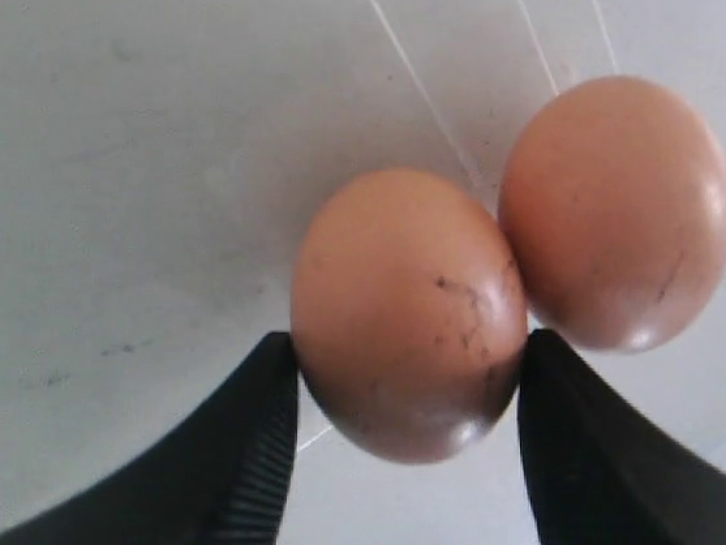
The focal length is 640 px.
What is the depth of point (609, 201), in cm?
10.7
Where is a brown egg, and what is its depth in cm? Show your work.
Location: (615, 200)
Opposite edges: (573, 89), (668, 338)
Span in pixels = √((668 − 573)² + (338 − 89)²) = 267 px
Physical span ≈ 4.8 cm
Distance from the camera = focal length × physical span / span in pixels = 640 × 4.8 / 267 = 11.5 cm
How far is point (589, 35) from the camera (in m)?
0.134
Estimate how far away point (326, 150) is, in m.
0.124
